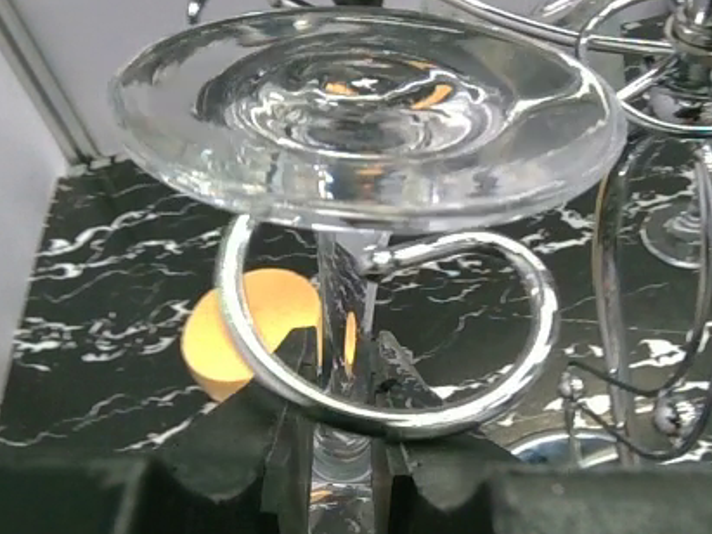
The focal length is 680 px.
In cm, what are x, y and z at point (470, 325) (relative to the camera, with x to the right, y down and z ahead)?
(8.6, 4.4, 51.1)

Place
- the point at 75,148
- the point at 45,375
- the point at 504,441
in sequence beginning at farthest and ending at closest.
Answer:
the point at 75,148, the point at 45,375, the point at 504,441

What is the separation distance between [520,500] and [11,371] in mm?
614

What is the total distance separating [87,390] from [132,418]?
5.5 cm

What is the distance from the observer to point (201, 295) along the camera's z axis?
1.921 ft

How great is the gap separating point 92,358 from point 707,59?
1.720 ft

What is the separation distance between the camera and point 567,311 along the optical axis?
1.648 feet

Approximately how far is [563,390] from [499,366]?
0.05 metres

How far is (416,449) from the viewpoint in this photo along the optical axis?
86mm

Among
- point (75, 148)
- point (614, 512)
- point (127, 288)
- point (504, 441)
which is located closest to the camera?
point (614, 512)

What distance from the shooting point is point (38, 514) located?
3.2 cm

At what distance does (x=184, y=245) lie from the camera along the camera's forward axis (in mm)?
634

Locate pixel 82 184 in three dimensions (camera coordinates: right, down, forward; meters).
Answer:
(-0.302, -0.091, 0.738)

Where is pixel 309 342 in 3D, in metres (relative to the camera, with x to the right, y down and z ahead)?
(-0.009, 0.015, 0.133)

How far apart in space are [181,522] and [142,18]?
2.508 ft

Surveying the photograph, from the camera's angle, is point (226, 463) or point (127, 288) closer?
point (226, 463)

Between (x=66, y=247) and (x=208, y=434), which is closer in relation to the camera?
(x=208, y=434)

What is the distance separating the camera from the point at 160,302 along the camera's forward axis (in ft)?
1.94

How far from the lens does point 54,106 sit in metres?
0.76

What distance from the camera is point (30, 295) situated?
2.064 feet

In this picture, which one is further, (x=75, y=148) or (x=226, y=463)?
(x=75, y=148)

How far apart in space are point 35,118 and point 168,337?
35.4 cm

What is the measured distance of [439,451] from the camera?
8.5cm
